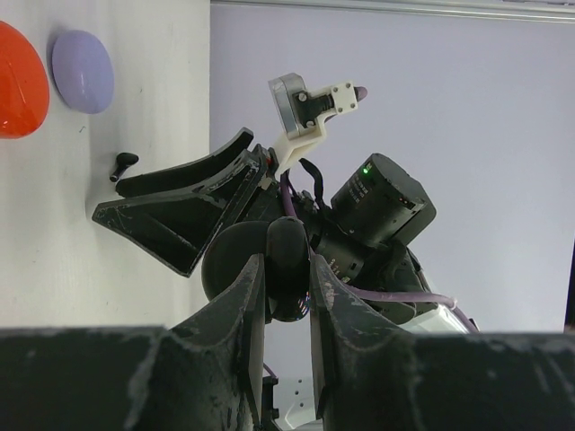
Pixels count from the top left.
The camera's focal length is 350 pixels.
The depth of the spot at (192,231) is 25.1 cm.
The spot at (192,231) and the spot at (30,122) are 11.7 cm apart.
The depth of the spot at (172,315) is 47.6 cm.
